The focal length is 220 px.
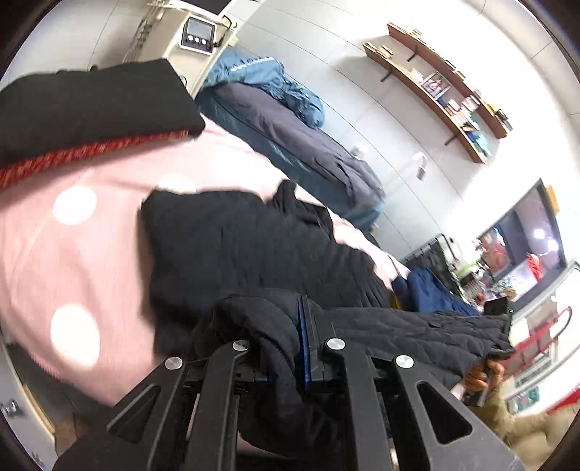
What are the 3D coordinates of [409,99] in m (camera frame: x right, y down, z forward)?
(0.927, -1.114, 1.273)

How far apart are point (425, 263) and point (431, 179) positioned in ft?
2.159

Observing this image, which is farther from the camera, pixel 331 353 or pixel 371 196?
pixel 371 196

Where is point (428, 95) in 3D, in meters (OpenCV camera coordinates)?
(0.947, -1.015, 1.044)

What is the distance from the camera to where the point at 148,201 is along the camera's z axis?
278 mm

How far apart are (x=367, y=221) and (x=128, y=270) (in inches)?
47.69

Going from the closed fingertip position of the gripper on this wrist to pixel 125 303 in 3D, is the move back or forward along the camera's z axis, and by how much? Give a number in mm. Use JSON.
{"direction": "forward", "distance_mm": 87}

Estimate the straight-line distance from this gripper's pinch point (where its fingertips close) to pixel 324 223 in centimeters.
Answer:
43.5

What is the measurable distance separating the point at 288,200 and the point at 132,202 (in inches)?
13.47

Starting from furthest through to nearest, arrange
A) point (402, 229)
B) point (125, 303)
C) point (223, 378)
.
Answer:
point (402, 229), point (125, 303), point (223, 378)

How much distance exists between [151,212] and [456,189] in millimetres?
1854

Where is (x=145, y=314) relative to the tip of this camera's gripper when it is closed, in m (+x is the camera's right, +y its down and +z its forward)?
(-0.183, 0.056, 0.099)

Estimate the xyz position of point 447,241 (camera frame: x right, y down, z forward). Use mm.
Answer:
(1101, -15, 1277)

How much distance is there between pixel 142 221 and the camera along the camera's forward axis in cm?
29.3

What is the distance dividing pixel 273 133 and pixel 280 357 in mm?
1235

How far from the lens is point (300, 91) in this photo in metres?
1.450

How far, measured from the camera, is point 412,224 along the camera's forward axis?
1604 millimetres

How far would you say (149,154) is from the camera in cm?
37.9

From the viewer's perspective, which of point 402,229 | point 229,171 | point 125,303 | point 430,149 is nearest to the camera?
point 125,303

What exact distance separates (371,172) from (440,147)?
2.129 feet

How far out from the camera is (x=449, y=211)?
55.40 inches

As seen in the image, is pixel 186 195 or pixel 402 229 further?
pixel 402 229

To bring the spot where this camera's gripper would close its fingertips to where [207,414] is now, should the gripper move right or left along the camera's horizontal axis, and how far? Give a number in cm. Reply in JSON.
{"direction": "left", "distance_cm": 2.3}

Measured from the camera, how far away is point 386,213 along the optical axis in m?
1.689

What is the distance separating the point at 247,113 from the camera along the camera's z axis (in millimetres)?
1146

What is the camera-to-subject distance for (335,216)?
79.0 centimetres

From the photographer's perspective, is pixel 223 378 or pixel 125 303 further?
pixel 125 303
